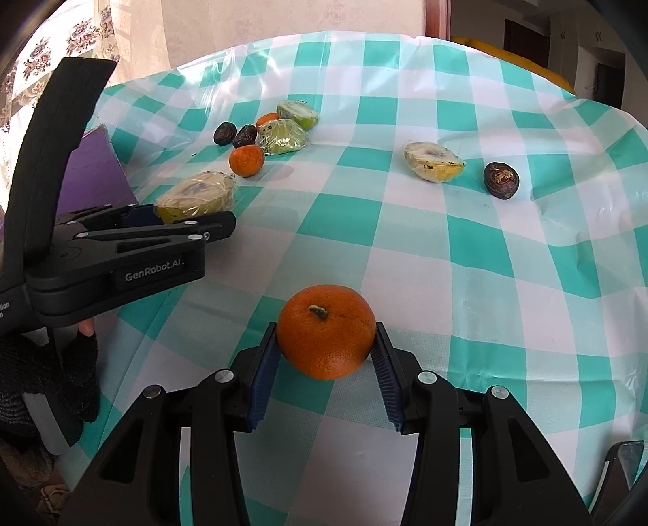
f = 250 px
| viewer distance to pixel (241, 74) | 34.0 cm. |
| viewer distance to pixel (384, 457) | 8.9 cm. |
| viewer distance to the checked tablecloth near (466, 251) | 16.7 cm. |
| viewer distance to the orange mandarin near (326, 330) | 9.6 cm. |
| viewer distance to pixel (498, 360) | 11.2 cm. |
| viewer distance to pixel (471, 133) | 24.8 cm. |
